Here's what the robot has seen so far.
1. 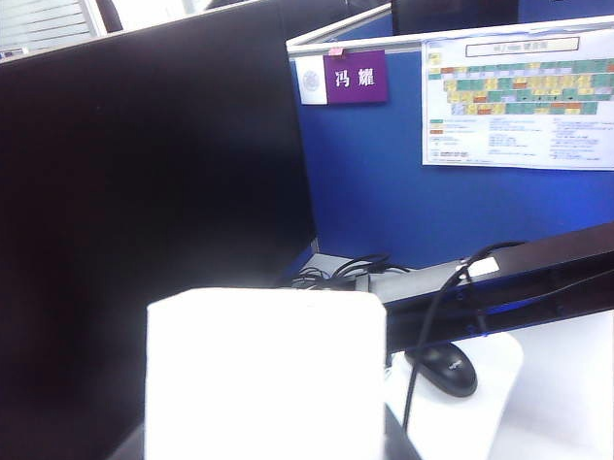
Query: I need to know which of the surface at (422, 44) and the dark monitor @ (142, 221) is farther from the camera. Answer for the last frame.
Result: the surface at (422, 44)
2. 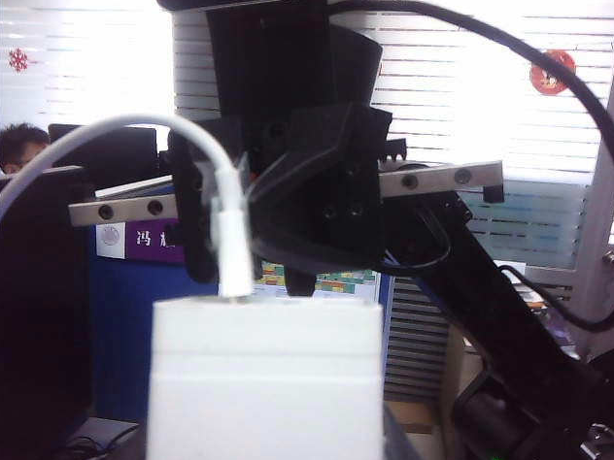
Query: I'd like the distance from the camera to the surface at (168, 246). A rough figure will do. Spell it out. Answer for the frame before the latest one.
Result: four hundred fifty-seven millimetres
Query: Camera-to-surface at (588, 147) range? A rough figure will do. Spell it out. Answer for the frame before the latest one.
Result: six hundred sixty-two millimetres
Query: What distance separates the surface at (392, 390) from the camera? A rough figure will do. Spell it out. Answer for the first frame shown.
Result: six hundred ten millimetres
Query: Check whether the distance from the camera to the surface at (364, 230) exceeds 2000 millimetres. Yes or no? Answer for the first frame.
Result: no
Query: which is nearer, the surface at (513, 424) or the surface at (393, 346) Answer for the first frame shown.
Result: the surface at (393, 346)
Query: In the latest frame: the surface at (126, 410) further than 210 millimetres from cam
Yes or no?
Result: no
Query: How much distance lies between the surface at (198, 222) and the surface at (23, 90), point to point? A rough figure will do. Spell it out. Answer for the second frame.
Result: one thousand eight hundred ninety-seven millimetres
